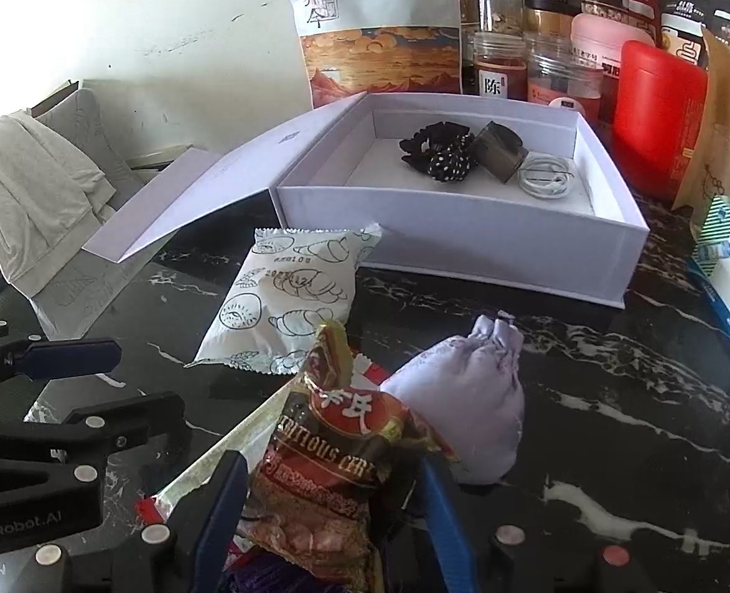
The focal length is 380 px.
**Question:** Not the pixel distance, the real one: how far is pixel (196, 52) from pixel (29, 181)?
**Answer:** about 18.2in

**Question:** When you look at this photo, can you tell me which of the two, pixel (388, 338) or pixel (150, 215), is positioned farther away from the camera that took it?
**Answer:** pixel (150, 215)

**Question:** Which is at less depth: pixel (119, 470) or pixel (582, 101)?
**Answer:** pixel (119, 470)

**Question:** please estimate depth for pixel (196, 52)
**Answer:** about 25.1in

